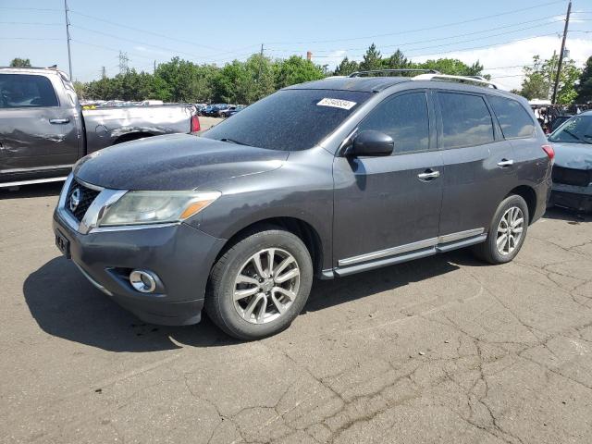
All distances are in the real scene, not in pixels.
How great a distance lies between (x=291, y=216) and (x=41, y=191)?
5992 millimetres

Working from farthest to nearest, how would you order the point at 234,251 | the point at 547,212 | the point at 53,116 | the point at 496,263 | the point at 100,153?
1. the point at 547,212
2. the point at 53,116
3. the point at 496,263
4. the point at 100,153
5. the point at 234,251

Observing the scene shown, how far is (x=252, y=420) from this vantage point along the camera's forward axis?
98.7 inches

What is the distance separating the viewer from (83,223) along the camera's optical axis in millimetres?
3018

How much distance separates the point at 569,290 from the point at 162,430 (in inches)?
156

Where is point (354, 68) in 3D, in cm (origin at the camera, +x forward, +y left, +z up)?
(7919, -975, 2541)

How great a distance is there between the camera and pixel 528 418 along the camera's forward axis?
8.70 ft

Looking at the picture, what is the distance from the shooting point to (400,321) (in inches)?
147

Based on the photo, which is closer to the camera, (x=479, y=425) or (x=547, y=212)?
(x=479, y=425)

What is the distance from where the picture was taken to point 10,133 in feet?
21.9

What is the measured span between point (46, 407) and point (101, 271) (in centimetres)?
80

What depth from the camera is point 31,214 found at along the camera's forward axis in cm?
629

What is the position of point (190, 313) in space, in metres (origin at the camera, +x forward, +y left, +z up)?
(3.01, 0.67, -0.57)

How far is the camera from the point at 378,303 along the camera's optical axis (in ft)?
13.3

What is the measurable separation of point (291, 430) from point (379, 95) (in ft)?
8.50

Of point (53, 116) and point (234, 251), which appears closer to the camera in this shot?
point (234, 251)

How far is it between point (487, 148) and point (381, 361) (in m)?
2.51

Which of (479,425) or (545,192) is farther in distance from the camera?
(545,192)

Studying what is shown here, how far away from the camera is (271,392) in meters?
2.75

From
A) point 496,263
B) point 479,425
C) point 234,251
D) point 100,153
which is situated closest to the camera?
point 479,425

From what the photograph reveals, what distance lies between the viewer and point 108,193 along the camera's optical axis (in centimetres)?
299

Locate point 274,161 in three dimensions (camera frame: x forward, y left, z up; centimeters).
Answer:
(329, 15, 42)

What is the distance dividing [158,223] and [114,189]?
15.9 inches
